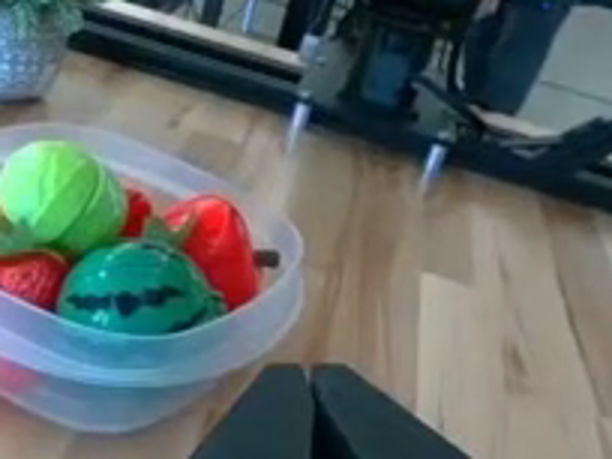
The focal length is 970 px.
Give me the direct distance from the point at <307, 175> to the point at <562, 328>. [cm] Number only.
19.8
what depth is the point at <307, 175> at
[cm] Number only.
65.8
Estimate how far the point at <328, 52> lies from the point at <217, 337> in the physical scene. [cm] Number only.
46.5
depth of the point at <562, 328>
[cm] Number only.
55.8
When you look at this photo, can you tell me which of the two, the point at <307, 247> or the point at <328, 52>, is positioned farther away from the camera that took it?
point at <328, 52>
